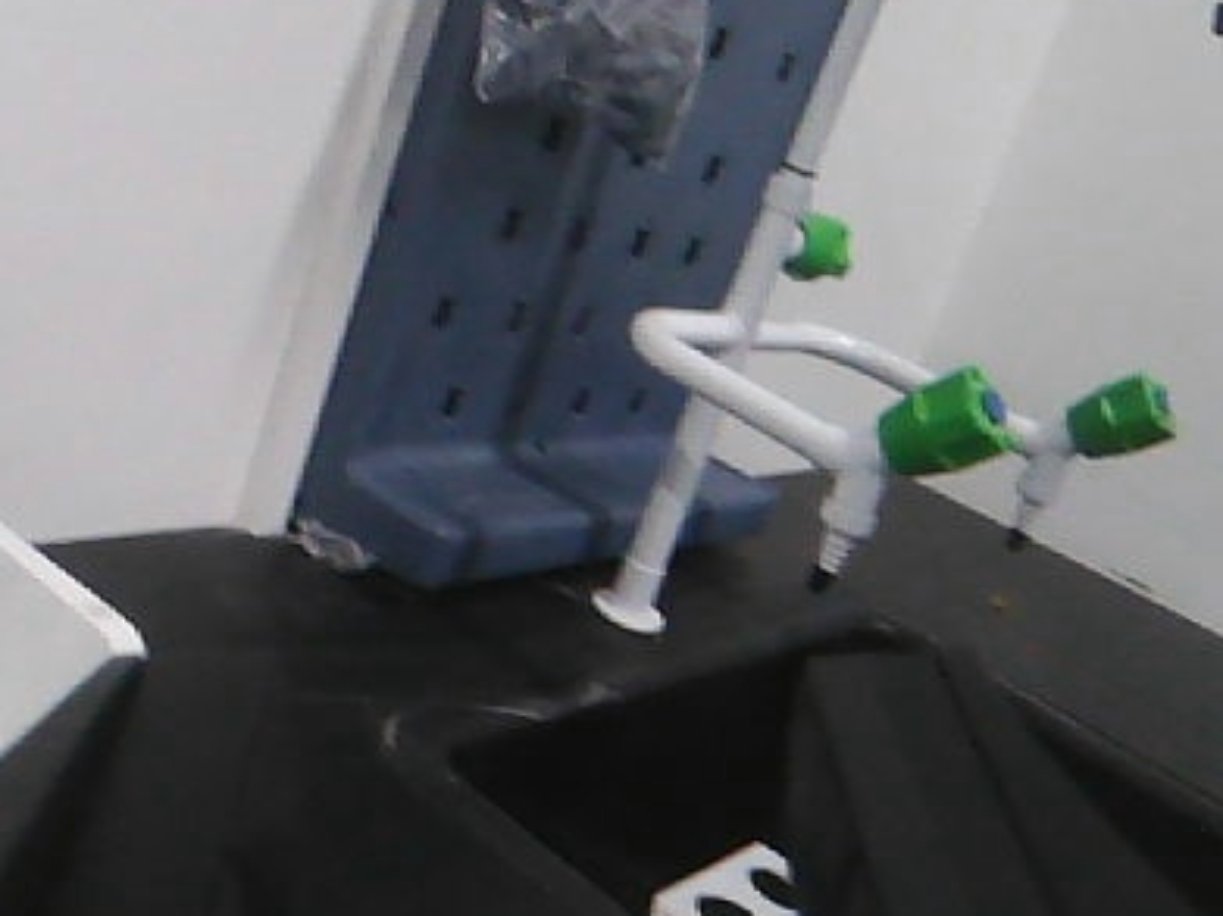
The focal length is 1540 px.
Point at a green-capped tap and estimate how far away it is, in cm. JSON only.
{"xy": [939, 429], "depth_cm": 66.7}
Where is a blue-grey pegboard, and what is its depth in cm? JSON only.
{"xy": [495, 429], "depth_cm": 96.2}
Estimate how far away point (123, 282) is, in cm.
73.1
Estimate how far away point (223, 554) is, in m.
0.816
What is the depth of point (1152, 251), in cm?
139.3
